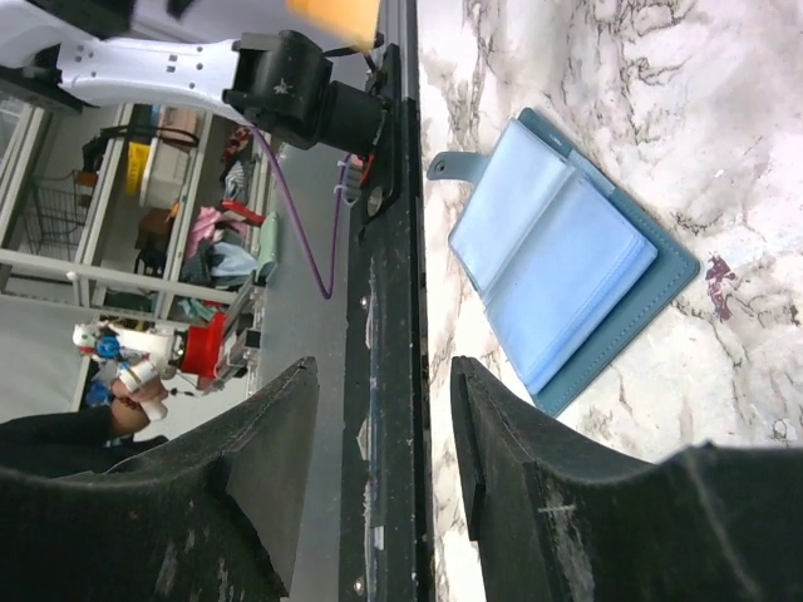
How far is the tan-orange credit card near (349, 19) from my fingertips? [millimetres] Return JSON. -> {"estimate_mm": 121}
